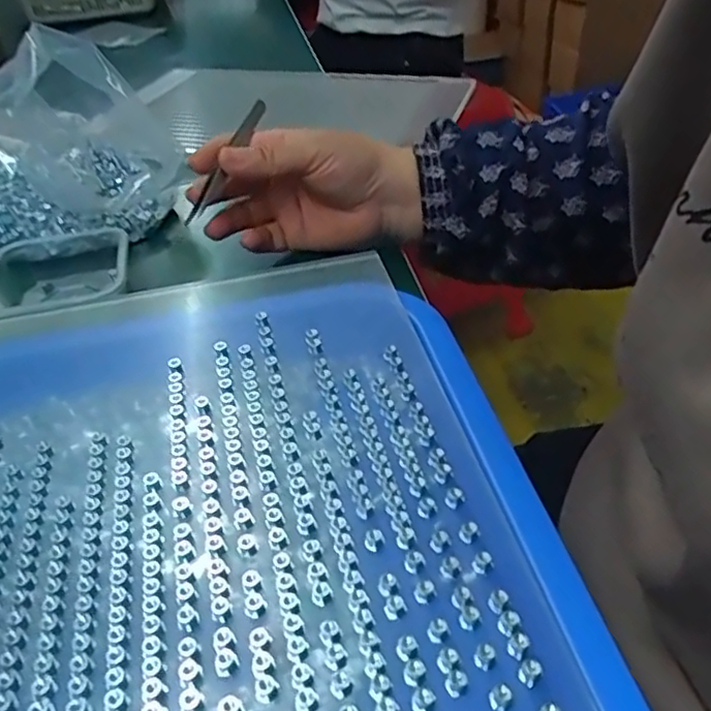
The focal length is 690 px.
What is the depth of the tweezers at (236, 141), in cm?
40.2
